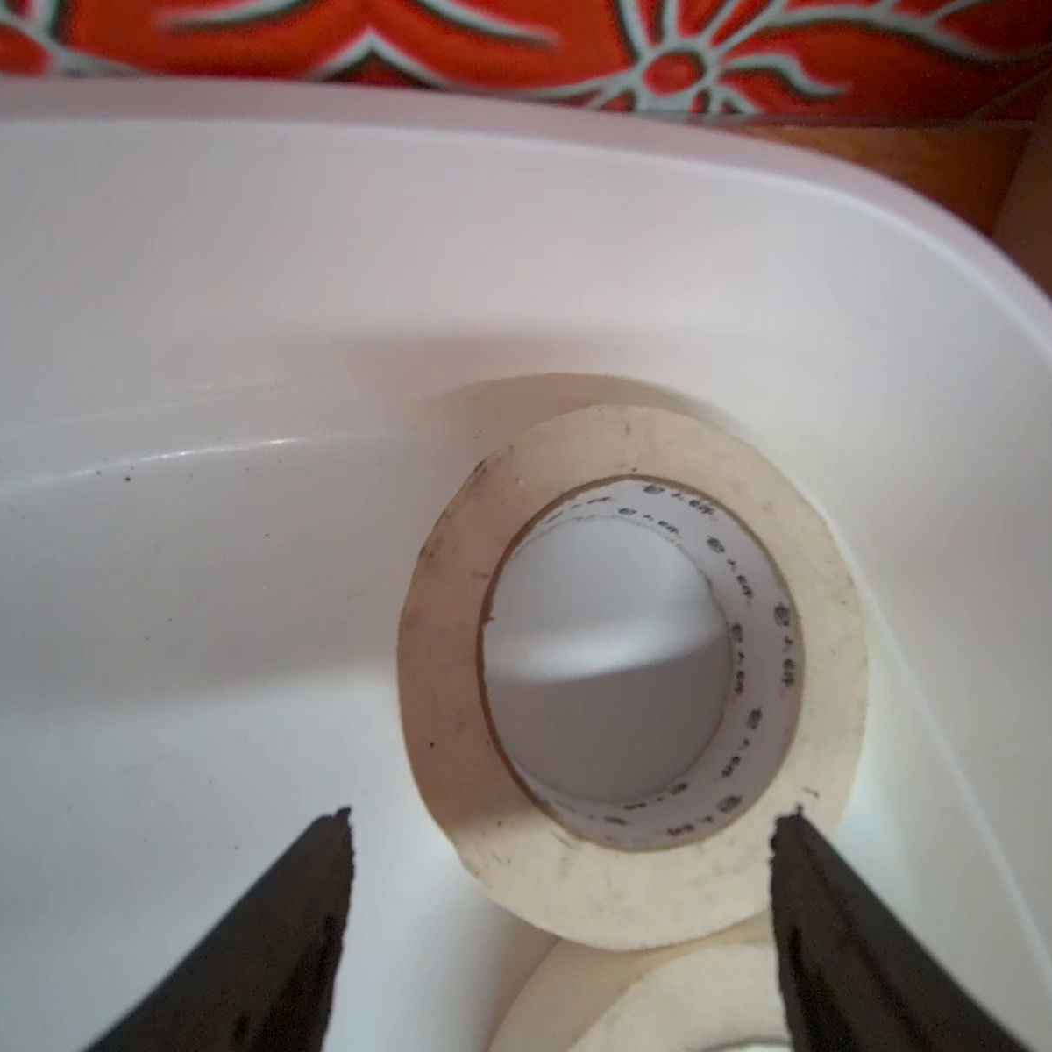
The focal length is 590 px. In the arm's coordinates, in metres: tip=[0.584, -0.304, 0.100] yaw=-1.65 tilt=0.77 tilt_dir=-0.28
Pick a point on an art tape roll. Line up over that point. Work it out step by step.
Art tape roll: pixel (622, 874)
Where the gripper would land: (523, 804)
Offset right in the image ≈ 0.022 m
Offset up in the image ≈ -0.014 m
Image right, in the arm's axes = (cos(yaw), sin(yaw)) = (cos(-1.65), sin(-1.65)) = (-0.079, -0.997)
Image up, in the arm's axes = (-sin(yaw), cos(yaw)) = (0.997, -0.079)
Move = offset right × image right + offset up × image up = 0.022 × (-0.079, -0.997) + (-0.014) × (0.997, -0.079) = (-0.016, -0.021) m
New position = tip + move = (0.584, -0.304) + (-0.016, -0.021) = (0.568, -0.325) m
Length of the move = √((-0.016)² + (-0.021)²) = 0.026 m
Lined up already (within 0.02 m)? 0.026 ≥ 0.02, so no
